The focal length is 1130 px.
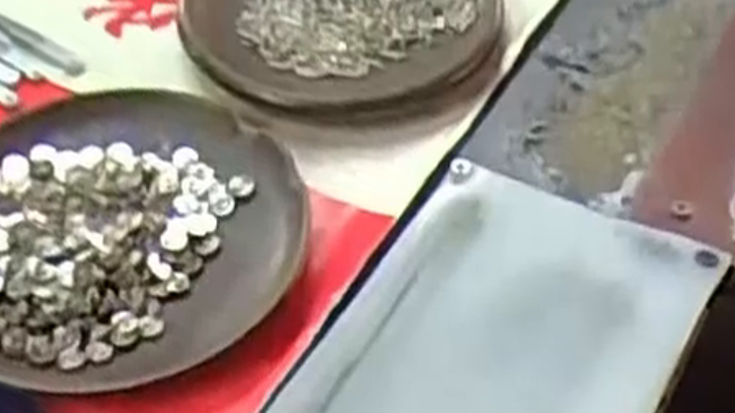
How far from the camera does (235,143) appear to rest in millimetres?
375

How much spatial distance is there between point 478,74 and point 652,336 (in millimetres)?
126

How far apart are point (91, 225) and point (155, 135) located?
4.7cm

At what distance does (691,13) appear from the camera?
0.44 meters

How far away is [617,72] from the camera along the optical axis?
0.42m

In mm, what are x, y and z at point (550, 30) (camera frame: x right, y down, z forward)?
(68, -66, 424)

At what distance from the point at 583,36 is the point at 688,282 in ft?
0.42

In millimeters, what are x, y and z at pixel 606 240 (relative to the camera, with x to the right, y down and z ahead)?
(75, 10, 350)

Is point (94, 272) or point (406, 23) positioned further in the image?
point (406, 23)

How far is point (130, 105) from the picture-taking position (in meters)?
0.38

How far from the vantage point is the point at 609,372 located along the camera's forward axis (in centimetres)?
32.2

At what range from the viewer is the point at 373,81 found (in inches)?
15.83

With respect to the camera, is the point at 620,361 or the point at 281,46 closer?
the point at 620,361

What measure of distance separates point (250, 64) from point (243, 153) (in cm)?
4.8

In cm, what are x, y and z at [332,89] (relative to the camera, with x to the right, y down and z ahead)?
(-1.2, -4.0, 39.5)

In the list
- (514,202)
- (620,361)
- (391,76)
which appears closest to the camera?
(620,361)

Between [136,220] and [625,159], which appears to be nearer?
[136,220]

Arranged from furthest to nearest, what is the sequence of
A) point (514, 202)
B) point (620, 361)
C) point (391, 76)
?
point (391, 76), point (514, 202), point (620, 361)

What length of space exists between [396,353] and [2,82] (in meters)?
0.19

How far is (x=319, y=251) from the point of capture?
35.2 cm

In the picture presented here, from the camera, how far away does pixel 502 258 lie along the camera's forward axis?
0.35m

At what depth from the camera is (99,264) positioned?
1.087ft

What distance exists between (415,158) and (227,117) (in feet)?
0.22
